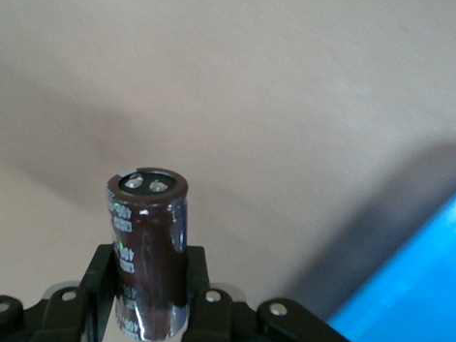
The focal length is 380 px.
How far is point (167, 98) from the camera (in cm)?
20.5
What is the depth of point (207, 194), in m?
0.218
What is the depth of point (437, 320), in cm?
22.8
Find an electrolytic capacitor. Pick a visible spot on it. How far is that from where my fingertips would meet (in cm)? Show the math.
Where the fingertips would meet: at (149, 280), depth ≈ 16.4 cm
Electrolytic capacitor: at (148, 241), depth ≈ 12.7 cm
Forward = object depth - fingertip depth = 12.7 - 16.4 = -3.7 cm
Right of the fingertips ≈ 0.2 cm
Down from the fingertips ≈ -2.7 cm
Distance = sqrt(forward^2 + right^2 + down^2) = sqrt((-3.7)^2 + 0.2^2 + (-2.7)^2) = 4.6 cm
